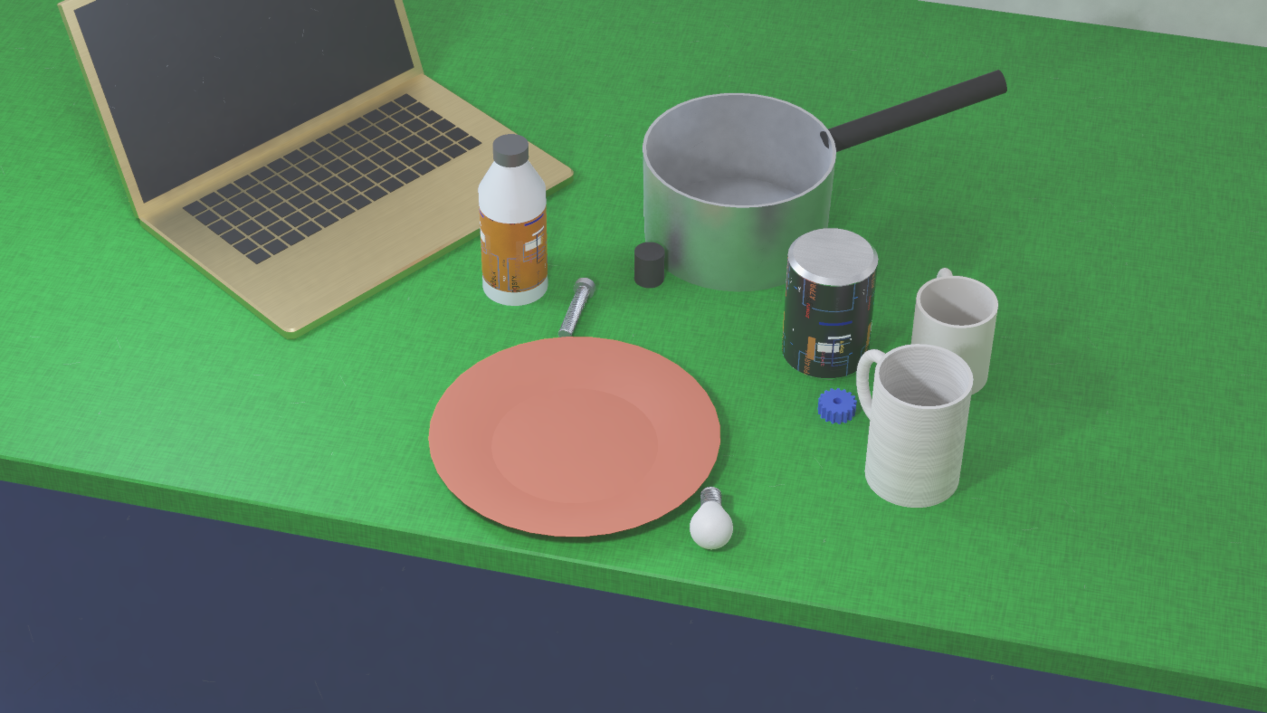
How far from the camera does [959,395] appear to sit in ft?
5.927

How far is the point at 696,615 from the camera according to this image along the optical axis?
2884mm

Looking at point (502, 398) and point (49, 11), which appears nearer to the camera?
point (502, 398)

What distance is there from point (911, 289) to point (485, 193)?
0.387 meters

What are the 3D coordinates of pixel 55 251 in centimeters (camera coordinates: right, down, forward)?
(-51.7, -9.3, 205.2)

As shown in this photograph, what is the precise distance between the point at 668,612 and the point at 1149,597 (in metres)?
1.202

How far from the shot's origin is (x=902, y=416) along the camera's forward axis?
175.9cm

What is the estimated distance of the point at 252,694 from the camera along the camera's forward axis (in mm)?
2783

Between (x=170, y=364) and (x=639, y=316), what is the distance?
0.402m

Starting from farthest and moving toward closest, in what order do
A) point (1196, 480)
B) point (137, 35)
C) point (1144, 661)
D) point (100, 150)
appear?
1. point (100, 150)
2. point (137, 35)
3. point (1196, 480)
4. point (1144, 661)

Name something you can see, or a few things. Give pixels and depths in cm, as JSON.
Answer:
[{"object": "plate", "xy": [574, 436], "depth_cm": 187.0}, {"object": "pot", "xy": [755, 171], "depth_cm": 212.8}]

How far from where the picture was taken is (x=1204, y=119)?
2217 millimetres

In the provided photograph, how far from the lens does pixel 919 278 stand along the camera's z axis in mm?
2032

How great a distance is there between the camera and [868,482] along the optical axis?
1836mm

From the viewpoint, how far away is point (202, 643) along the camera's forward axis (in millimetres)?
2843

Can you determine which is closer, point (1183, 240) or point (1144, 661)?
point (1144, 661)

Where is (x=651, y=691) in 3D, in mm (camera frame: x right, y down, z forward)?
(21, 408, 2790)

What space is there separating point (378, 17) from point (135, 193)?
0.302 meters
